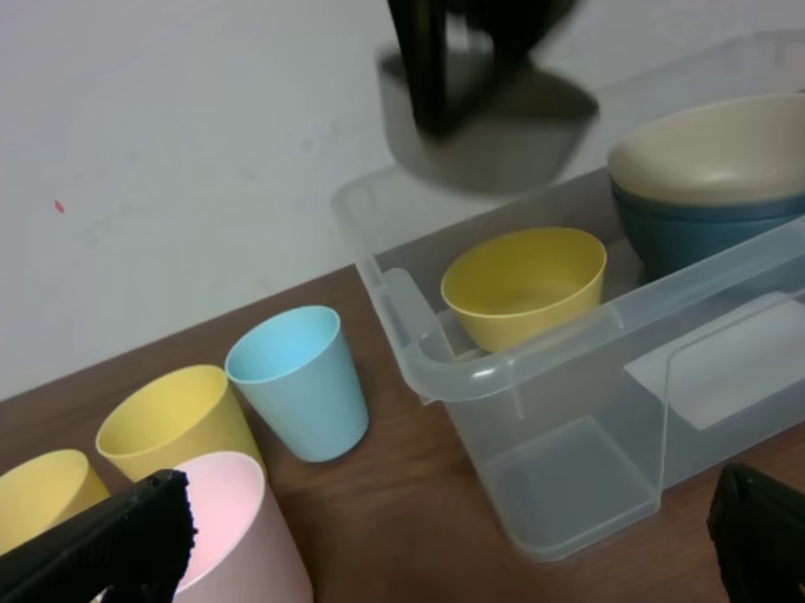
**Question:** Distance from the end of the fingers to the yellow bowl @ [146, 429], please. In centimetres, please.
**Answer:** 30.6cm

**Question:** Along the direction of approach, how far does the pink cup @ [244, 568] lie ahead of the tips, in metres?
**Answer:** 0.077m

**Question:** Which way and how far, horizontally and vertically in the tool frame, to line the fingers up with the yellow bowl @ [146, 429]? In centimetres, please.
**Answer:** Left by 18.3cm and down by 14.7cm

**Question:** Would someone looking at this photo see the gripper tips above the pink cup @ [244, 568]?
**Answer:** Yes

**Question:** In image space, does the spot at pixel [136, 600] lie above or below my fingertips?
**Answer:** Below

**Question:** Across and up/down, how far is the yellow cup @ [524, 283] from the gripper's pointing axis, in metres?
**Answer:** Right by 0.066m and down by 0.104m

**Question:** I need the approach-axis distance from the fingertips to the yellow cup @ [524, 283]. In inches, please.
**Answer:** 12.7in

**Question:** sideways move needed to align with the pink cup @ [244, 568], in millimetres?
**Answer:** Left by 78mm

